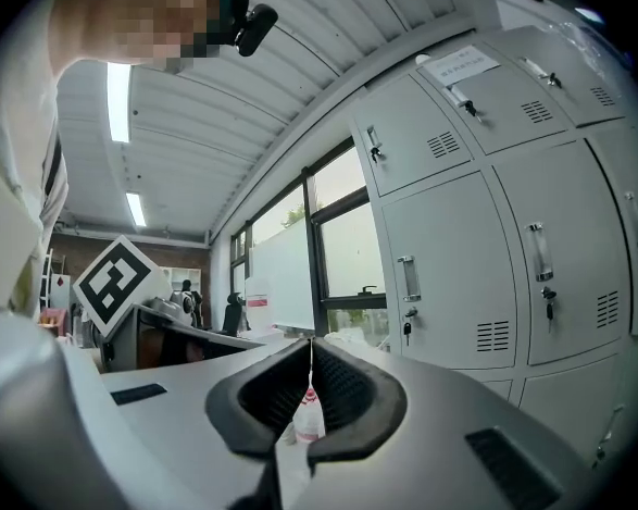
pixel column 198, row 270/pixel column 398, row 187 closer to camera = pixel column 398, row 187
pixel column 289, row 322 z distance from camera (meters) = 1.91
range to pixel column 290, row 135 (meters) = 1.46
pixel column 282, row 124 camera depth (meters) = 1.50
